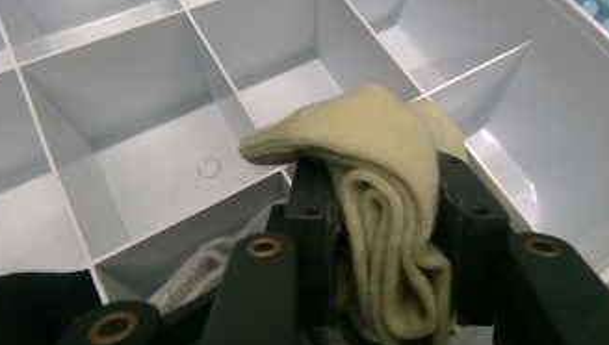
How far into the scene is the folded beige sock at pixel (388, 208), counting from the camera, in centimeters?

Around 7.8 cm.

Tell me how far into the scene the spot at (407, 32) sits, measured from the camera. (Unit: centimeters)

Around 22.8 cm.

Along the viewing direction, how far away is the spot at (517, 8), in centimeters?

Around 16.0 cm.

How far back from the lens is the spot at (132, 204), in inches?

Around 7.3 in.

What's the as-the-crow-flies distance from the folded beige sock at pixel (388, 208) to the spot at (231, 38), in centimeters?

Around 13.5 cm.

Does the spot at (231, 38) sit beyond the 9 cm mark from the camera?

Yes.

